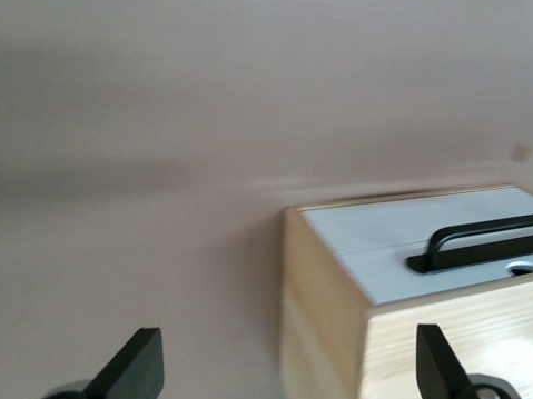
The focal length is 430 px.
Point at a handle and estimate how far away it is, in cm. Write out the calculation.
Pixel: (437, 260)
Edge pixels: (486, 222), (493, 259)
Span in pixels = sqrt((493 - 486)**2 + (259 - 222)**2) = 38 px
Physical span ~ 3.7 cm
Distance from the camera = focal length * physical span / span in pixels = 430 * 3.7 / 38 = 41.9 cm
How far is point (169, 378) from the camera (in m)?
0.511
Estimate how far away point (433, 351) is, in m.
0.128
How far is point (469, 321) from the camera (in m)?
0.355
